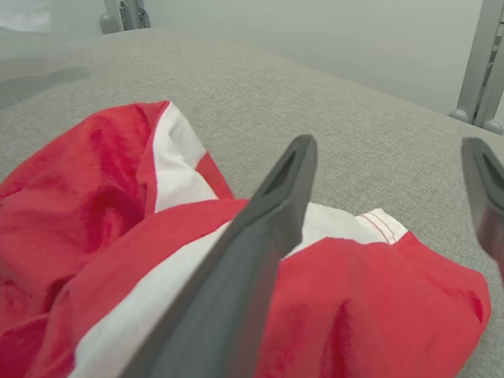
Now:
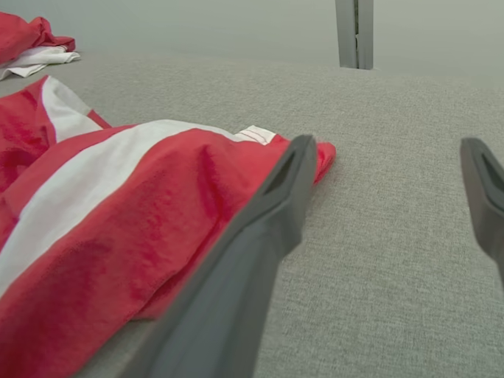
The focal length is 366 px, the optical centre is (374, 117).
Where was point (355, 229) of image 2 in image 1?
out of view
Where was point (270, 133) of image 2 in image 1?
[401, 227]
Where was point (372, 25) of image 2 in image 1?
out of view
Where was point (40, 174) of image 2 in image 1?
[123, 268]
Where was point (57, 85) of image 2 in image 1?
[175, 120]
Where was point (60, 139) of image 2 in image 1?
[160, 207]
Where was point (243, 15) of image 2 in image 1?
[370, 32]
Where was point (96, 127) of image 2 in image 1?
[209, 194]
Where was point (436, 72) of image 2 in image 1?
out of view
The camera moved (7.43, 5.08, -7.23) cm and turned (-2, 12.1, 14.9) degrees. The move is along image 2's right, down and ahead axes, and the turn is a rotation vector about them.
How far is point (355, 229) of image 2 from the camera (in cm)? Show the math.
In image 1: out of view, so can't triangulate
Estimated depth: about 24.2 cm
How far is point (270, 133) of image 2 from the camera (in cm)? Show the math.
In image 1: (401, 227)
Lens distortion: small
Without the rotation = (401, 227) rotated by (2, -12.1, -14.9) degrees = (350, 213)
Shift in x = 350 - 270 = 80 px
Pixels from centre = 350 - 374 = -24 px
Depth = (focal length * move right - pixels from centre * move ahead) / shift = (366 * 7.43 - (-24) * (-7.23)) / 80 = (2719.38 - 173.52) / 80 = 2545.86 / 80 = 31.8 cm
